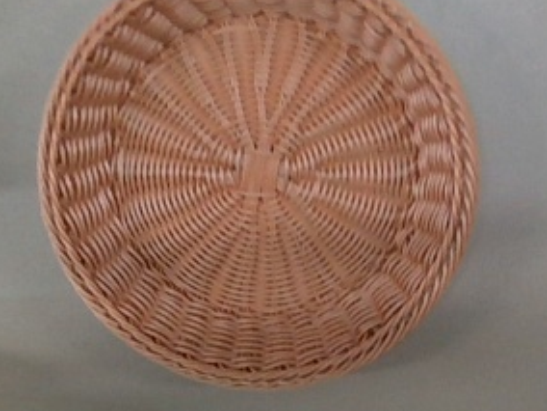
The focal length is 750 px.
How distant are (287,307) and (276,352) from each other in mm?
34

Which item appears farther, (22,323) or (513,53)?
(22,323)

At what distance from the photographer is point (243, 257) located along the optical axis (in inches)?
21.70

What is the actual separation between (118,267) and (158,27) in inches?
6.75

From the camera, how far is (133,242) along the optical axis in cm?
55.9

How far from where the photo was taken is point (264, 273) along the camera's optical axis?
1.807 ft

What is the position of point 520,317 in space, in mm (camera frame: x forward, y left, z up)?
(550, -187, -84)

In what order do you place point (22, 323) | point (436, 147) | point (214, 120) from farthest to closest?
1. point (22, 323)
2. point (214, 120)
3. point (436, 147)

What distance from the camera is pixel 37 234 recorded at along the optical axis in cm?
57.3

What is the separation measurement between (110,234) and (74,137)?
7.5 cm

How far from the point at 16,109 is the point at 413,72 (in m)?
0.288

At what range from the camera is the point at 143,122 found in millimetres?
545

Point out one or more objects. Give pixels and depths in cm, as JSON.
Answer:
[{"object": "basket", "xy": [260, 170], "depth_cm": 53.8}]

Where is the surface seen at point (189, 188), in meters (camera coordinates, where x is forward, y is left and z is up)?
(0.549, 0.060, 0.013)

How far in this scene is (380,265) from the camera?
53.4cm

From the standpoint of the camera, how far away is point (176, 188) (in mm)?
551

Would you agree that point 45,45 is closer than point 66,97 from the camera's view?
No

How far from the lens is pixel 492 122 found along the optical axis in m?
0.527
